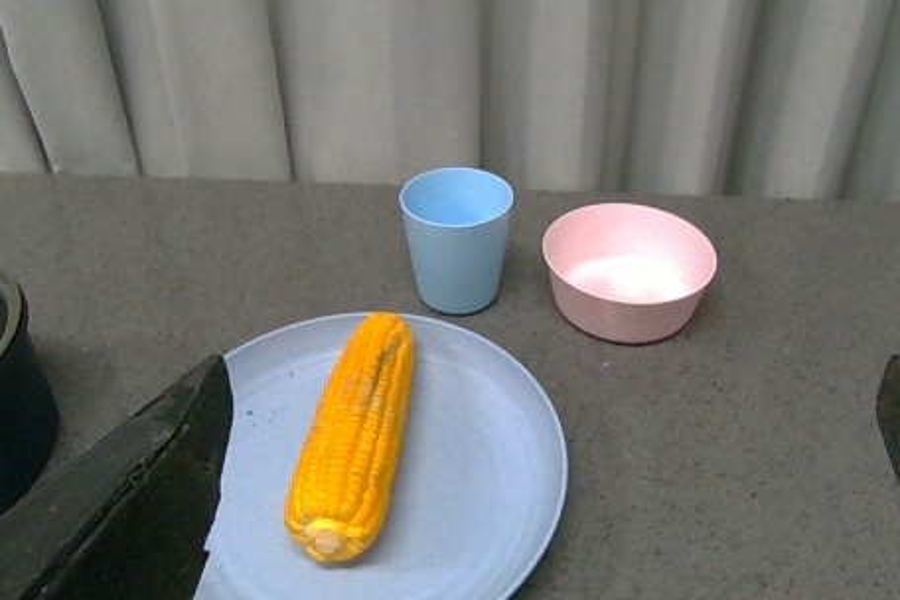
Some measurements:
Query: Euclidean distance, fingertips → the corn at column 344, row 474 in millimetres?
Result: The gap between the jaw tips and the corn at column 344, row 474 is about 302 millimeters.
